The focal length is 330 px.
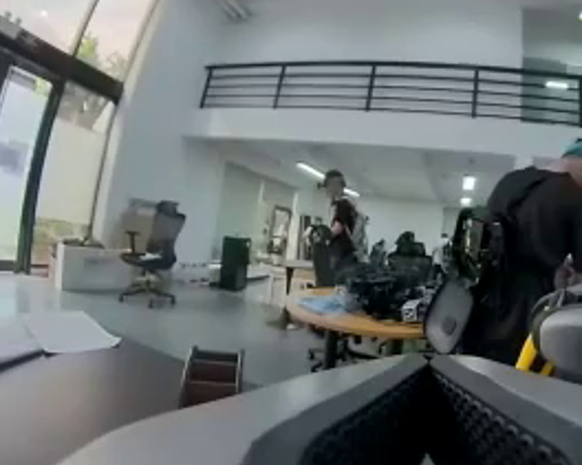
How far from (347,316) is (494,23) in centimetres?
483.9

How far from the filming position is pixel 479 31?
376.3cm

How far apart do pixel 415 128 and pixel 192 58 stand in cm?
399.6

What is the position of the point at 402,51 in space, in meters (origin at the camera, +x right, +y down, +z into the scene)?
(1.488, -2.689, 4.290)

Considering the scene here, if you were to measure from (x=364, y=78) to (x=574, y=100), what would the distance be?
10.093ft

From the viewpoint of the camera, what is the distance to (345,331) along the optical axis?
54.66 inches

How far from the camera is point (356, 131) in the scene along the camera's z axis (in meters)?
4.468

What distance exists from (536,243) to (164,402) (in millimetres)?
1062

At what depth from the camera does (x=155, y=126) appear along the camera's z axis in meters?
5.253

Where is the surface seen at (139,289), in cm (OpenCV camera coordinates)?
(-193.4, 72.8, 444.2)

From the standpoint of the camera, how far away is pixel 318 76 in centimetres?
489.7

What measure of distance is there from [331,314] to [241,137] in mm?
4358

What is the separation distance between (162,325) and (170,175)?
9.637 feet

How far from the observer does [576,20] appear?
3368 mm

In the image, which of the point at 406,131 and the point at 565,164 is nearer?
the point at 565,164

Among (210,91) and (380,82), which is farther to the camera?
(210,91)

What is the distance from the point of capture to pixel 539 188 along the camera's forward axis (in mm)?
852

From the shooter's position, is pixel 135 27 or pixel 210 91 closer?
pixel 135 27

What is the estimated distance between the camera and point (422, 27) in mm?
4169

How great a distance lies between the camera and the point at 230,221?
23.978 ft

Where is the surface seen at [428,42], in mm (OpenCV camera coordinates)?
(1851, -2817, 4111)
